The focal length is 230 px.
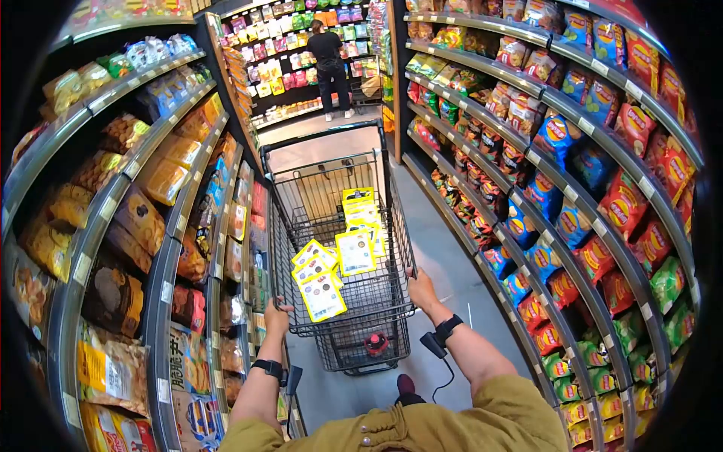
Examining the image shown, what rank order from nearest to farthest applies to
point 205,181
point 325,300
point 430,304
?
point 430,304
point 325,300
point 205,181

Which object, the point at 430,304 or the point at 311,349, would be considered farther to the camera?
the point at 311,349

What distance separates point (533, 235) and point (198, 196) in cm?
179.5

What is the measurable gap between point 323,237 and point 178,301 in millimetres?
681

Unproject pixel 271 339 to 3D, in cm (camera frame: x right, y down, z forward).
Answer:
(-18.2, 24.8, 43.1)

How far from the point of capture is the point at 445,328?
41.0 centimetres

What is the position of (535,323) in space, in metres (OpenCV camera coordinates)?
(0.958, 0.528, 0.878)

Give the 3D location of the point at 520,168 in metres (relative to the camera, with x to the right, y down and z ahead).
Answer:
(0.816, -0.279, 0.918)

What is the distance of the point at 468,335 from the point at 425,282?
0.178 m

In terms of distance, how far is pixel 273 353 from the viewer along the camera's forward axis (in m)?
0.405

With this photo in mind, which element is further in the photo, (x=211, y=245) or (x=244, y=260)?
(x=244, y=260)

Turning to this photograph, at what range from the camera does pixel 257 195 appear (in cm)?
179.0

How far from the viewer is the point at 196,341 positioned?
57.9 cm

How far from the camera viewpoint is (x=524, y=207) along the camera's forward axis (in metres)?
0.923

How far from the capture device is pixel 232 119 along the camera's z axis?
1.583m

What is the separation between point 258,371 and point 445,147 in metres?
2.042

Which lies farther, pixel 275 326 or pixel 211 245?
pixel 211 245

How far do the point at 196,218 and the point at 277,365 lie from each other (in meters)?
0.897

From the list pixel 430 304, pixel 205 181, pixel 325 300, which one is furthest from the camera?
pixel 205 181

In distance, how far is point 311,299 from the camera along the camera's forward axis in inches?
28.03

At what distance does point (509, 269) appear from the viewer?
3.877 feet

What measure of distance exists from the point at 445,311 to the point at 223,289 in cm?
109.6

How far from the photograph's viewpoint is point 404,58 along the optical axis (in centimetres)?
145.3
